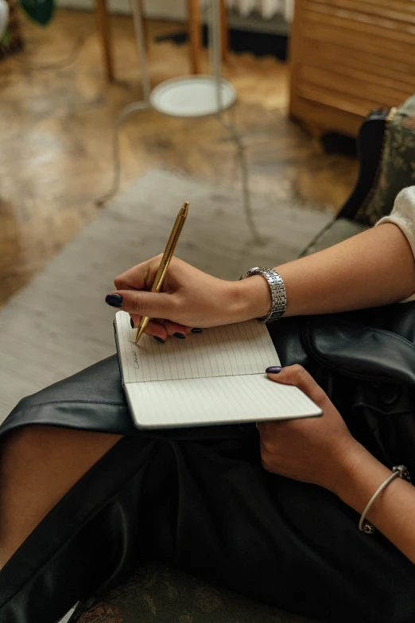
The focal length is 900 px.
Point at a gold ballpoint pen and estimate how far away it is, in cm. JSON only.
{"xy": [165, 262], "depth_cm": 78.3}
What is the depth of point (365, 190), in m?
1.085
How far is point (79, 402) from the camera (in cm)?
73.7
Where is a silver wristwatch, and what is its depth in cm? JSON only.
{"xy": [274, 292], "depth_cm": 82.3}
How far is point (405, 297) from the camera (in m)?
0.850
